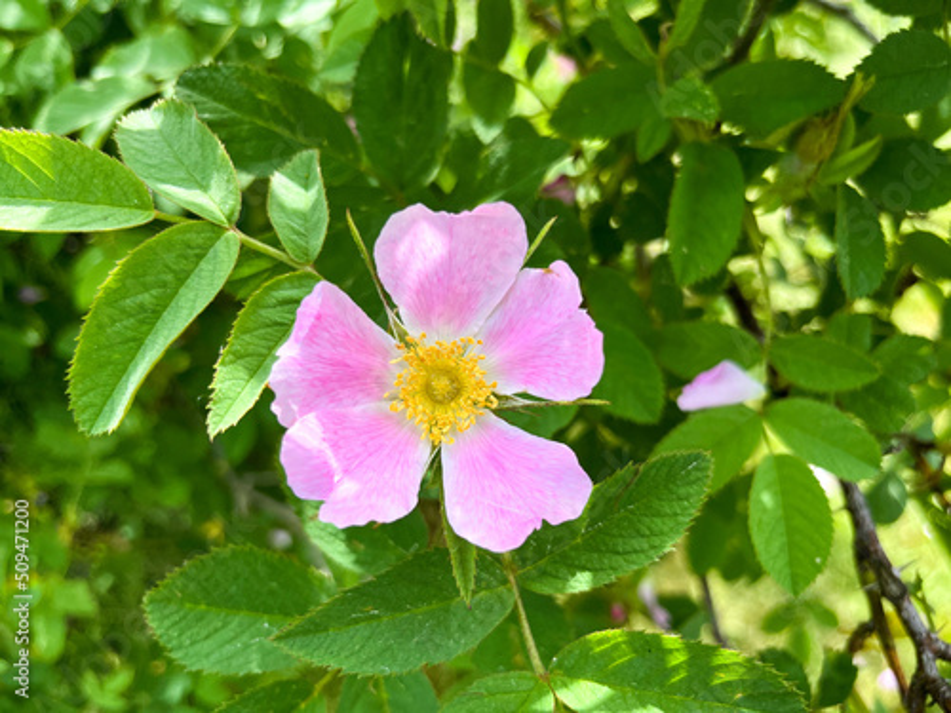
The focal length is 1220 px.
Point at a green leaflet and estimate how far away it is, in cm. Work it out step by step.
Location: (402, 618)
Edges: (282, 647), (510, 592)
Span in the image = √((510 - 282)² + (647 - 592)²) = 235 px
True span ≈ 3.2 cm
Distance = focal length · true span / span in the image = 1220 · 3.2 / 235 = 16.6 cm
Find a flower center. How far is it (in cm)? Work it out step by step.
Location: (442, 386)
Edges: (423, 335), (459, 430)
Span in the image = √((459 - 423)² + (430 - 335)²) = 102 px
True span ≈ 1.5 cm
Distance = focal length · true span / span in the image = 1220 · 1.5 / 102 = 17.9 cm
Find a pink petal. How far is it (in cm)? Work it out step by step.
Location: (449, 265)
Edges: (388, 291), (524, 232)
Span in the image = √((524 - 388)² + (291 - 232)²) = 148 px
True span ≈ 2.1 cm
Distance = focal length · true span / span in the image = 1220 · 2.1 / 148 = 17.3 cm
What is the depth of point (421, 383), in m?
0.184
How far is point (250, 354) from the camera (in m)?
0.164
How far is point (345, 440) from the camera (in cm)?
17.2
